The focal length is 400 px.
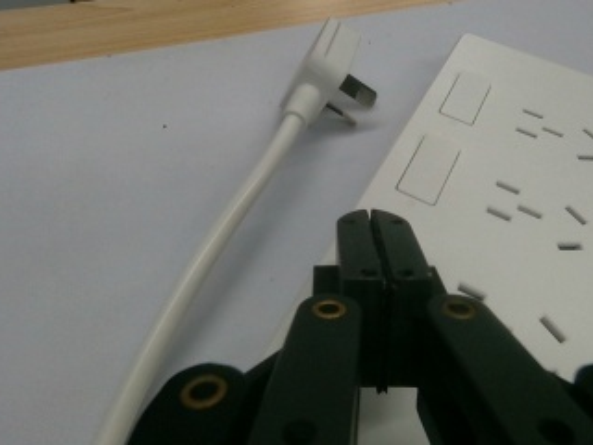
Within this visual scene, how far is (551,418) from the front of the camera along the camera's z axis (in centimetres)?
4.5

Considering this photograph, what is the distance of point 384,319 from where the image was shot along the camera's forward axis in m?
0.076

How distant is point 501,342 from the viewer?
0.196 feet

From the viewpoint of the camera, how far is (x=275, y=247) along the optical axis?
0.149m

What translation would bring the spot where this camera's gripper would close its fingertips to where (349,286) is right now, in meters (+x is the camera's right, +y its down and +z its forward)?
(-0.009, 0.005, -0.037)

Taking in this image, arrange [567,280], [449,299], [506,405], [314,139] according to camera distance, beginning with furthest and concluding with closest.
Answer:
[314,139] → [567,280] → [449,299] → [506,405]

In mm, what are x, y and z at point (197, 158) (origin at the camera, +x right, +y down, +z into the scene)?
(-41, -27, 171)

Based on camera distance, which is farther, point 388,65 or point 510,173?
point 388,65

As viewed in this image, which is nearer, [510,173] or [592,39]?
[510,173]

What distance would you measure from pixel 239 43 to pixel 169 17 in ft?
0.267

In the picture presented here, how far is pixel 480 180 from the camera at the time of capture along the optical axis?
0.436 feet

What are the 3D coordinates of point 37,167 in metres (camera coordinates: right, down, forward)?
(-0.103, -0.022, 0.168)

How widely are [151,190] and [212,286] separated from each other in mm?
50

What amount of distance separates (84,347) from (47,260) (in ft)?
0.121

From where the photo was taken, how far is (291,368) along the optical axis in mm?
56

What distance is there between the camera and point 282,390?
0.171 ft

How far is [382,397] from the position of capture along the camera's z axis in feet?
0.272

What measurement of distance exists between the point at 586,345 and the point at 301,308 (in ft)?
0.282

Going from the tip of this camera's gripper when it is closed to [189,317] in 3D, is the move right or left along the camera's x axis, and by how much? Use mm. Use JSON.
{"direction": "left", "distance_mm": 53}

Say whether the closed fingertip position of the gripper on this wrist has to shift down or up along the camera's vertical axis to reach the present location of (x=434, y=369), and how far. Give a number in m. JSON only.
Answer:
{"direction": "down", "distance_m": 0.017}

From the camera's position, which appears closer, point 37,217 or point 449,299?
point 449,299

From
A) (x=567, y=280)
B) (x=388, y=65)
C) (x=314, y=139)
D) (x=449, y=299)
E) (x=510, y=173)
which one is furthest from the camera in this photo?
(x=388, y=65)

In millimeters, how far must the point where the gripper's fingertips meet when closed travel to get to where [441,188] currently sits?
40

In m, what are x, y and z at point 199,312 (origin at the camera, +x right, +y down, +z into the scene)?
(-0.032, 0.030, 0.135)

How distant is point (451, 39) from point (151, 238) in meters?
0.194

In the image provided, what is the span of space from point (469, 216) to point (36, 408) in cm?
13.9

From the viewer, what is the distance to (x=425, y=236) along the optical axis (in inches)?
4.74
